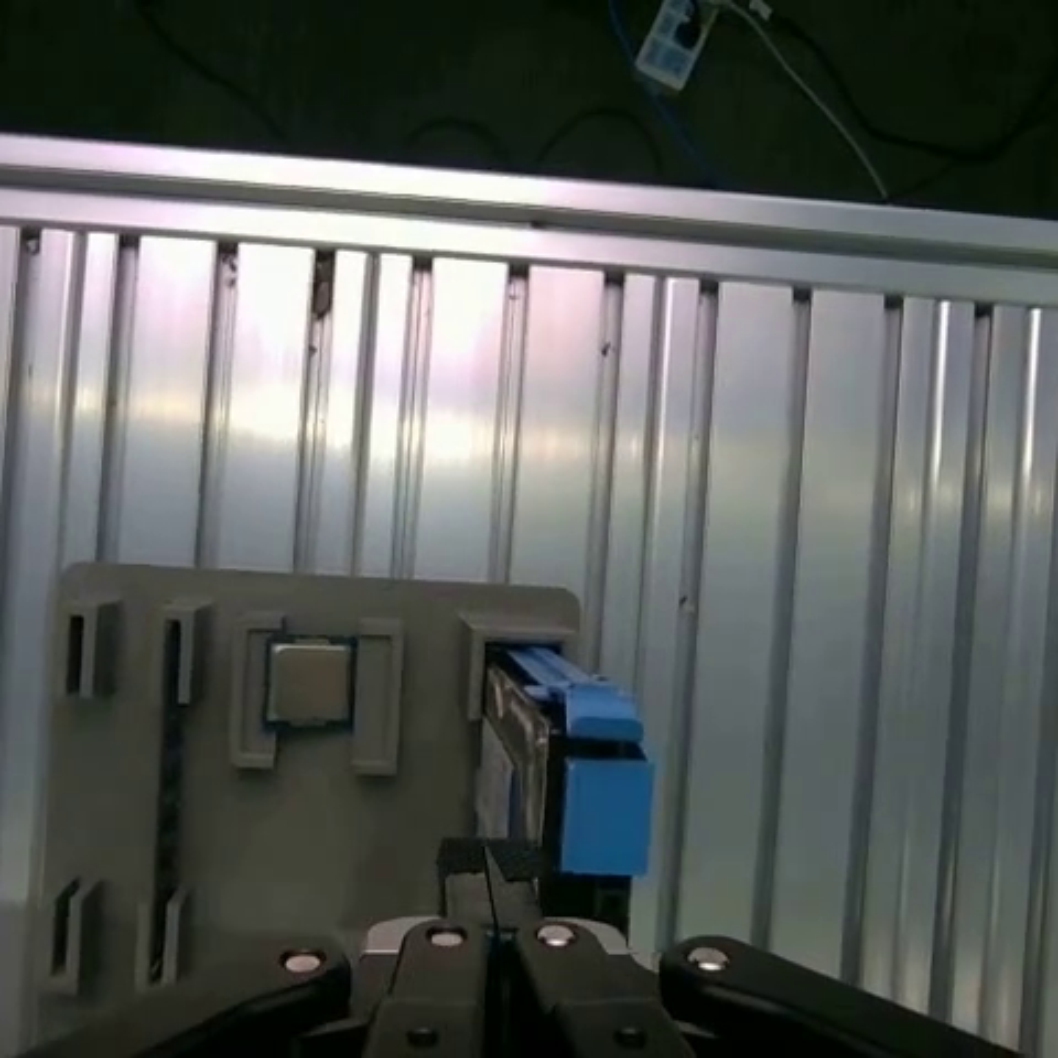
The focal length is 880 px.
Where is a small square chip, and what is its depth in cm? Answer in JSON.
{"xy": [311, 686], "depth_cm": 33.7}
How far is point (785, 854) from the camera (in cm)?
36.3
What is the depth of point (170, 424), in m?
0.354
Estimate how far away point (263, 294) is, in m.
0.356
